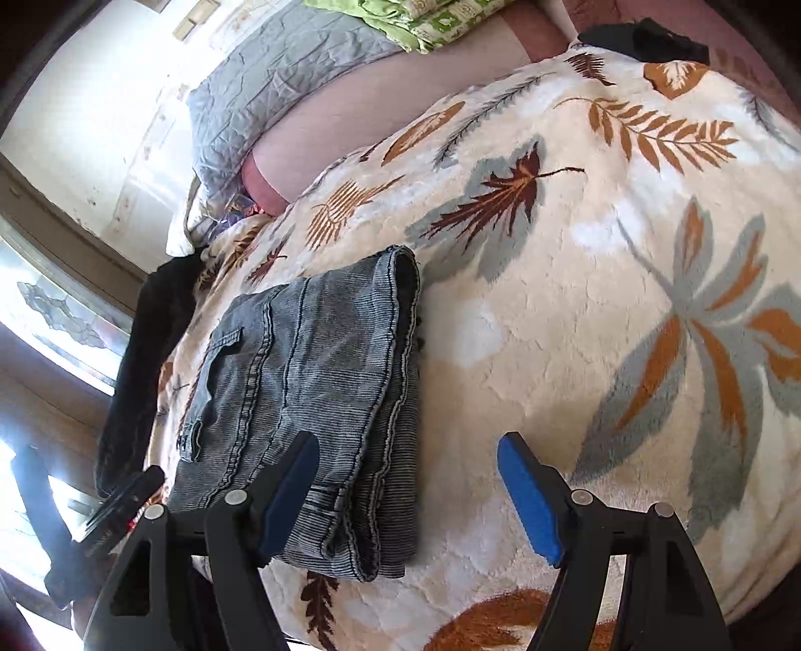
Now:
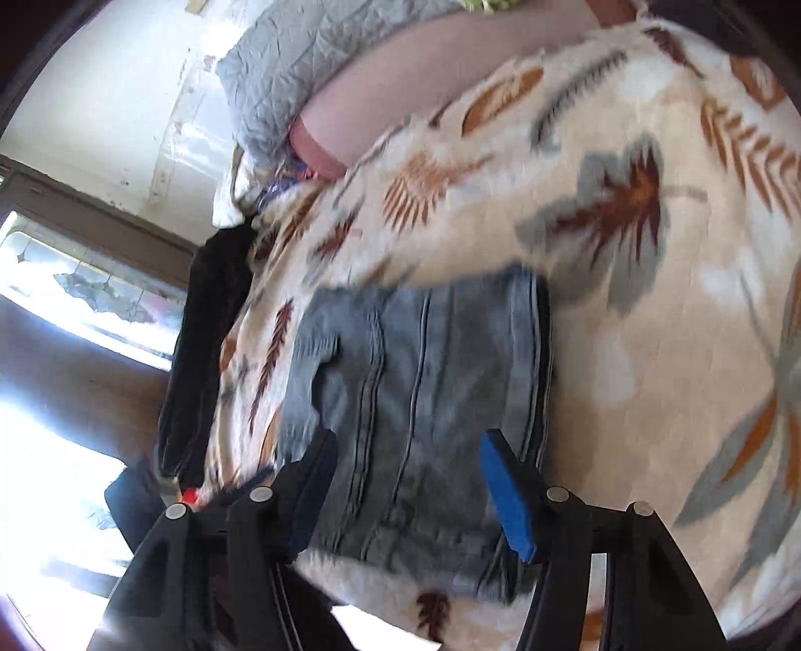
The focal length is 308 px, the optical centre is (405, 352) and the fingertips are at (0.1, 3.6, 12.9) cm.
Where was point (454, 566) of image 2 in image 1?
[299, 528]
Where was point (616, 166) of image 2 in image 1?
[503, 165]
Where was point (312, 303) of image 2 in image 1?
[228, 308]
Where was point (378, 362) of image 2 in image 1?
[266, 344]
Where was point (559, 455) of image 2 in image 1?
[425, 414]
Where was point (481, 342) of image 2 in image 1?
[347, 313]
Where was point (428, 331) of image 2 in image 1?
[304, 309]
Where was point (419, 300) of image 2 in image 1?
[300, 284]
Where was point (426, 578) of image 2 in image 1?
[288, 553]
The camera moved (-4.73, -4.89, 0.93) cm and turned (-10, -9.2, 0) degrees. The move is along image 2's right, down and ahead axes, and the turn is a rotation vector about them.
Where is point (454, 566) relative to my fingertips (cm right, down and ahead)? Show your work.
In image 1: (299, 528)
Lens distortion: too large to triangulate
Estimated depth ≈ 12.0 cm
Right of the camera ≈ 2.3 cm
Down from the camera ≈ 10.2 cm
Offset = (right, down, depth) − fingertips = (2.3, 10.2, 12.0) − (0.1, 3.6, 12.9) = (2.2, 6.6, -0.9) cm
Between the fingers? no
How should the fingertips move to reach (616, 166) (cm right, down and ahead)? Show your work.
In image 1: (503, 165)
Lens distortion: too large to triangulate
Estimated depth ≈ 16.0 cm
Right of the camera ≈ 16.0 cm
Down from the camera ≈ -14.1 cm
Offset = (right, down, depth) − fingertips = (16.0, -14.1, 16.0) − (0.1, 3.6, 12.9) = (15.9, -17.7, 3.1) cm
Between the fingers? no
